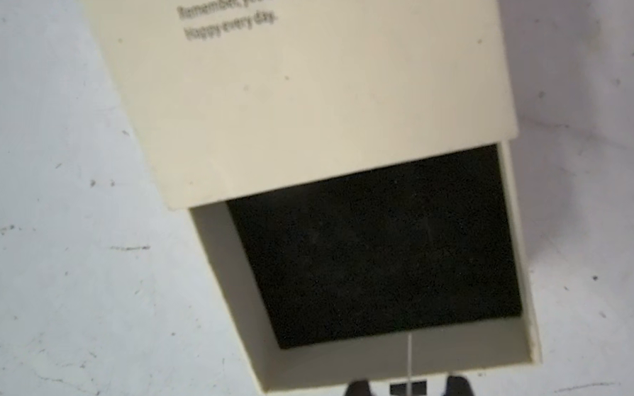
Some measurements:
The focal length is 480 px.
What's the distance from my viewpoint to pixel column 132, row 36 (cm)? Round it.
10 cm
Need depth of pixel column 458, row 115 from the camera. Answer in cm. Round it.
9 cm
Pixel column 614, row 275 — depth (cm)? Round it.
14 cm
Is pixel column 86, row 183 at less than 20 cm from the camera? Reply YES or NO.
YES
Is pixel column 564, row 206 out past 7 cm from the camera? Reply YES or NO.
YES
